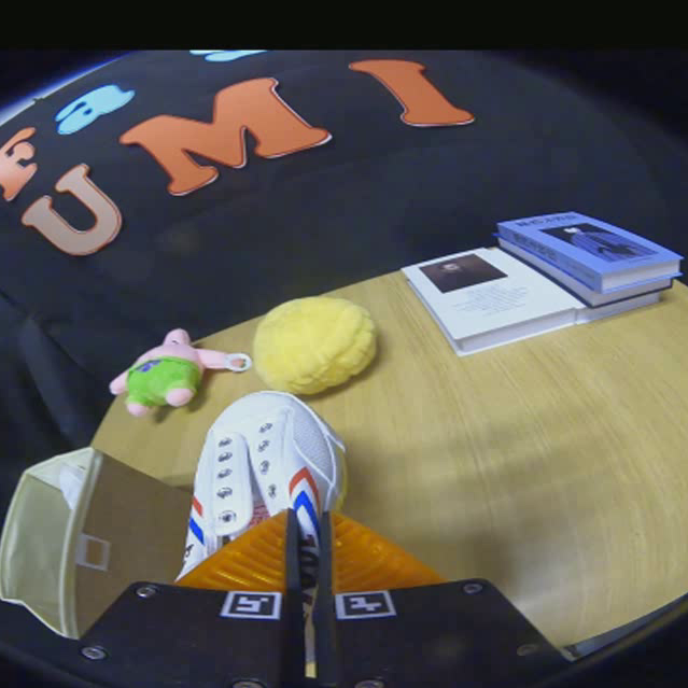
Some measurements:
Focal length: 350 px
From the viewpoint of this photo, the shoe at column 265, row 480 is 16.2 centimetres away.
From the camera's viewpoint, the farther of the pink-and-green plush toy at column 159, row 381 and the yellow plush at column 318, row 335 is the pink-and-green plush toy.
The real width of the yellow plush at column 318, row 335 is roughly 14.6 centimetres.
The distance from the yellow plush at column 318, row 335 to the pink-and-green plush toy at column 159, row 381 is 27.1 centimetres.
